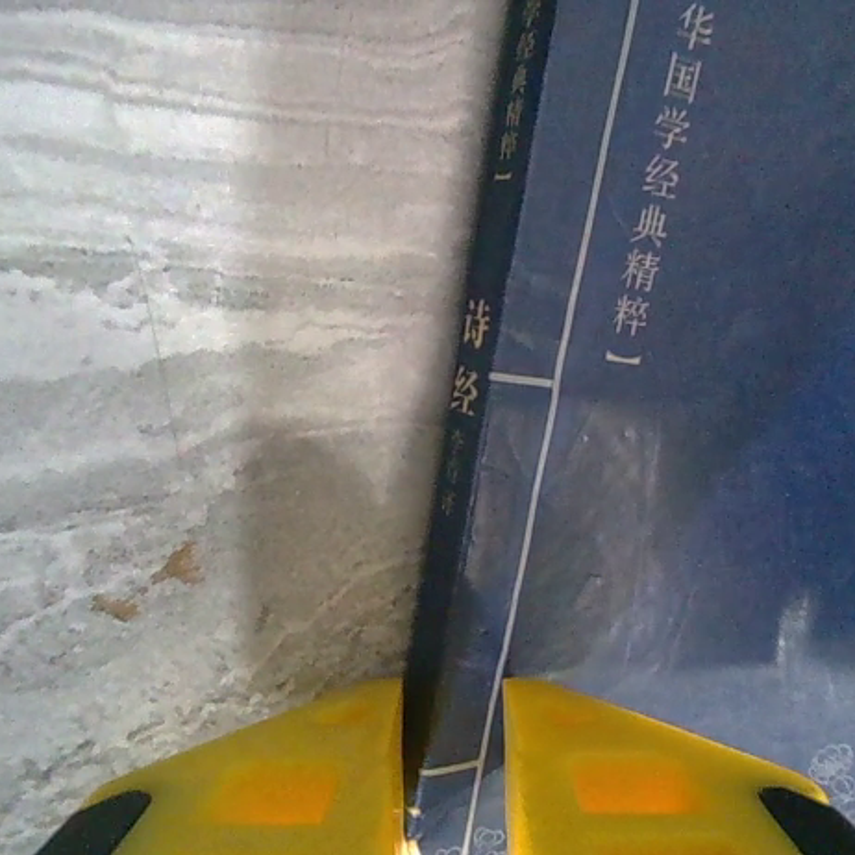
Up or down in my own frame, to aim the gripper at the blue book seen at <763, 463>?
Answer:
up
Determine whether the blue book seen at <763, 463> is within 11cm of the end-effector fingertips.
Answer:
yes
